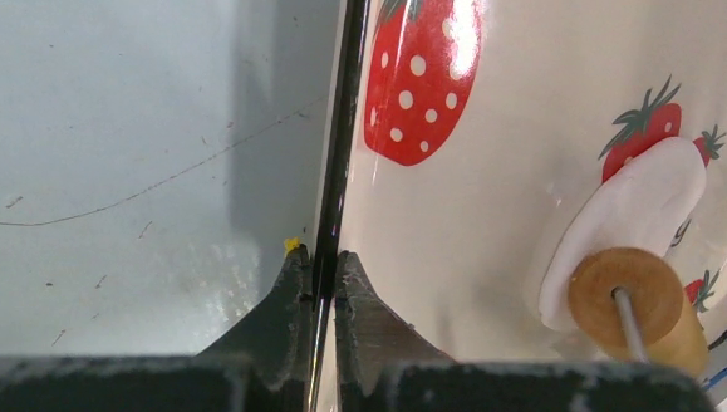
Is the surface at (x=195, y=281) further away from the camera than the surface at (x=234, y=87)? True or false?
True.

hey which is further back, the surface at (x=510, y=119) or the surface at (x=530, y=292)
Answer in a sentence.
Of the surface at (x=510, y=119) and the surface at (x=530, y=292), the one farther from the camera is the surface at (x=530, y=292).

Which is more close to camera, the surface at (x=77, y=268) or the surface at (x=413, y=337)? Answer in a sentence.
The nearer to the camera, of the surface at (x=77, y=268) and the surface at (x=413, y=337), is the surface at (x=413, y=337).

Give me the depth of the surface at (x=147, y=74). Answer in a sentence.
The surface at (x=147, y=74) appears at a camera distance of 11.1 cm.

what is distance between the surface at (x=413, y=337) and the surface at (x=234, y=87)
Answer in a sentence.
Taking depth into account, the surface at (x=413, y=337) and the surface at (x=234, y=87) are 7.1 cm apart.

